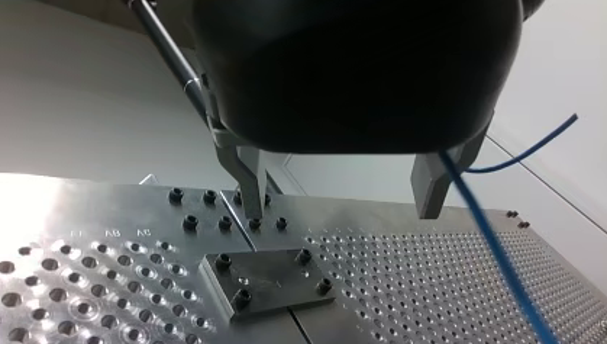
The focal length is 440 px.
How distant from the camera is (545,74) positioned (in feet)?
4.23

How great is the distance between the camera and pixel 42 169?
1278 millimetres

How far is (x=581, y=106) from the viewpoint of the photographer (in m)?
1.22

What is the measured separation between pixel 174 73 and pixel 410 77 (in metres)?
0.60

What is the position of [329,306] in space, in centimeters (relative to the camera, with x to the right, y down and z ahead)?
(2.0, 10.2, 32.9)

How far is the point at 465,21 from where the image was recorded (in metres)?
0.07

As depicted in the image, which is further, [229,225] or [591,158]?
[591,158]

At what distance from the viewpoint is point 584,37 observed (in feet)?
4.00

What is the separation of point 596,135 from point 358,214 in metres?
1.02

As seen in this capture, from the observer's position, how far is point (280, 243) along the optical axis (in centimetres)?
36.1

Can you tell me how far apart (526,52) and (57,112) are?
1.53 m

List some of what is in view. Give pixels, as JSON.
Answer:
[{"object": "blue cable", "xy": [497, 253]}]

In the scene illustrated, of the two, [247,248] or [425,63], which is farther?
[247,248]

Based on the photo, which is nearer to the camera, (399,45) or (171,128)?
(399,45)

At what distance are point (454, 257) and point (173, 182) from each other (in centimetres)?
121.7

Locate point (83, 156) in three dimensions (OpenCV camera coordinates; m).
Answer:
(-0.701, -0.050, 1.420)

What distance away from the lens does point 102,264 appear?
250mm

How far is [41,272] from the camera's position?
0.23 meters
